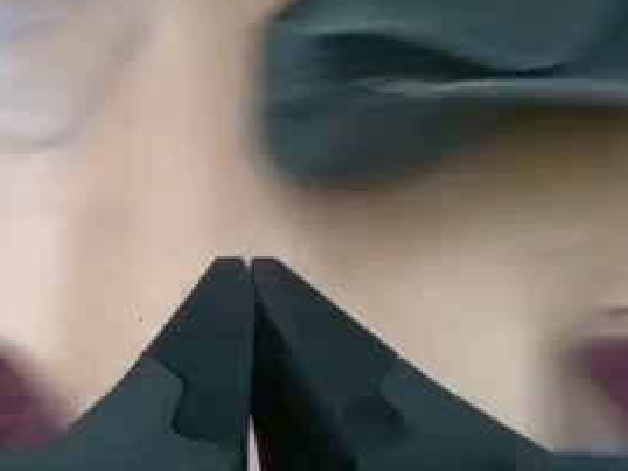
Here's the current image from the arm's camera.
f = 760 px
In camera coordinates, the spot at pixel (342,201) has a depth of 0.414 m.
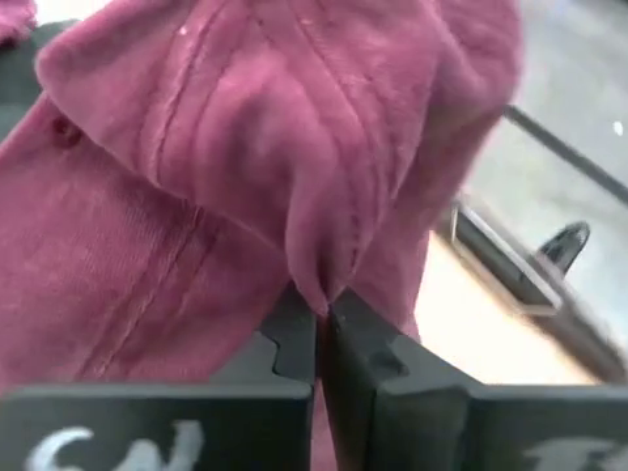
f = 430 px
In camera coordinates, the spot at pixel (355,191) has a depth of 0.080 m.
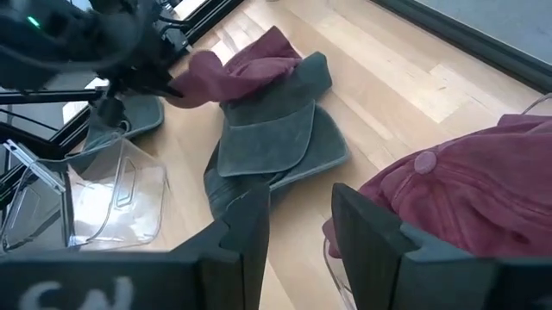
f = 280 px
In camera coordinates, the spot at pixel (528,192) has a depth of 0.153 m.
